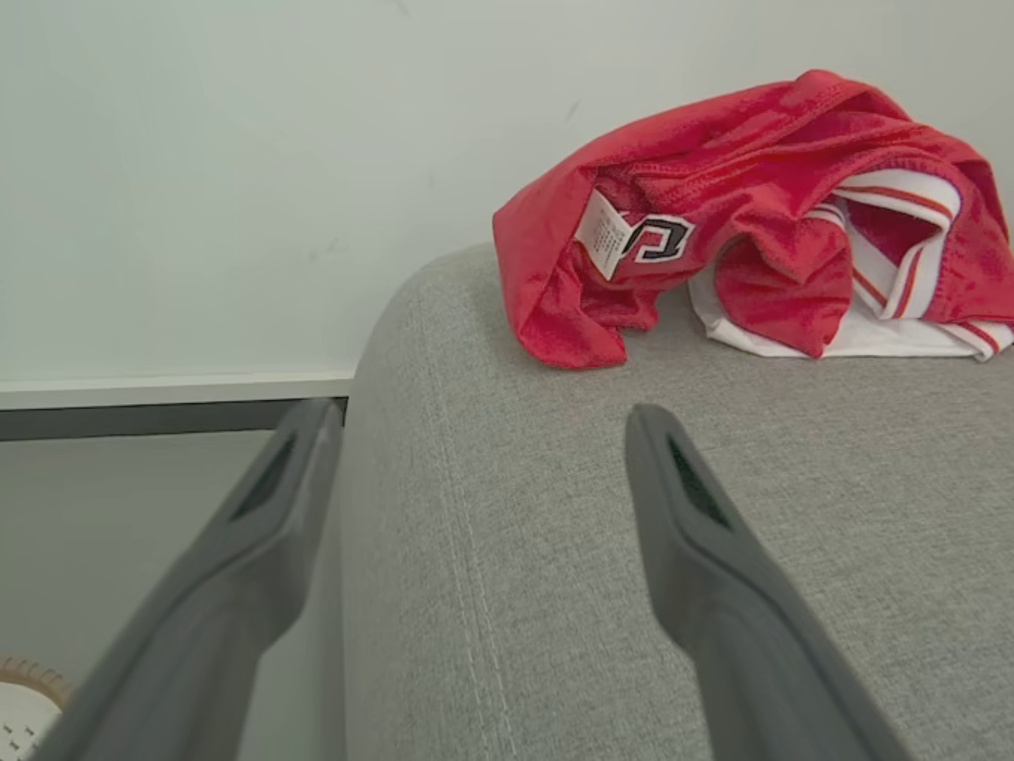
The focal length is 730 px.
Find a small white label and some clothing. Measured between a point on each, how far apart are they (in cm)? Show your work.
Small white label: pixel (601, 235), depth: about 30.0 cm
Clothing: pixel (780, 187), depth: about 28.3 cm
Difference in the image plane: about 7.0 cm
Depth difference = 30.0 - 28.3 = 1.7 cm
Total distance = sqrt(difference in the image plane^2 + depth difference^2) = sqrt(7.0^2 + 1.7^2) = 7.2 cm
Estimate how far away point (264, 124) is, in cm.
60.1
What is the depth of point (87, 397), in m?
0.713
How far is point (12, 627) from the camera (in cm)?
57.3
